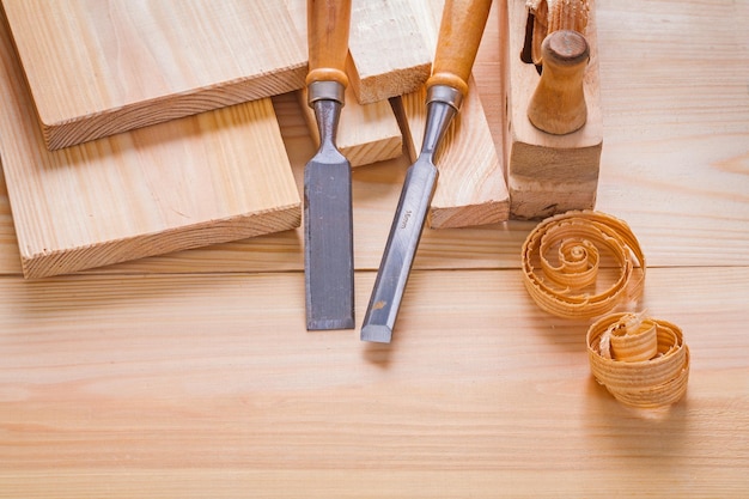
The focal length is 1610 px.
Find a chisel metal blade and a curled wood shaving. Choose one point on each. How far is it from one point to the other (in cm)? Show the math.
Chisel metal blade: pixel (408, 223), depth ≈ 82.5 cm
Curled wood shaving: pixel (580, 263), depth ≈ 83.3 cm
Difference in the image plane ≈ 9.2 cm
Depth difference = 83.3 - 82.5 = 0.8 cm
Total distance = √(difference in the image plane² + depth difference²) = √(9.2² + 0.8²) = 9.2 cm
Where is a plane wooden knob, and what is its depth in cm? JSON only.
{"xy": [561, 84], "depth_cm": 79.6}
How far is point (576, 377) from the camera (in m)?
0.815
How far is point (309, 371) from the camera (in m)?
0.813
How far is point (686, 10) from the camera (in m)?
0.931
